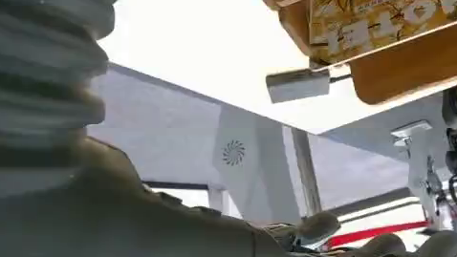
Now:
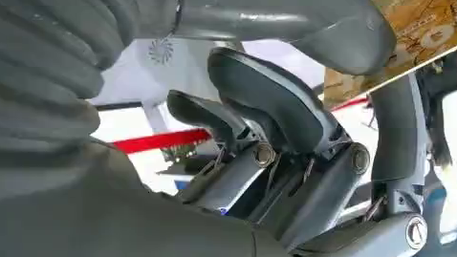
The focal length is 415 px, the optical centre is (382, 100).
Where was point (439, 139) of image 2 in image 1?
out of view
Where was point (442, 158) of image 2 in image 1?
out of view
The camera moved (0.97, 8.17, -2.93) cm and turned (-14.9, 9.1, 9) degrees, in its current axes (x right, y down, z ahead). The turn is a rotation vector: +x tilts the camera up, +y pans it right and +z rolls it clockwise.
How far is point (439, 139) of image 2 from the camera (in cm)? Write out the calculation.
Match in image 1: out of view, so can't triangulate
Estimated depth: about 207.1 cm
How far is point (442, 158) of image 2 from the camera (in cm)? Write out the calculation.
Match in image 1: out of view, so can't triangulate
Estimated depth: about 208.6 cm
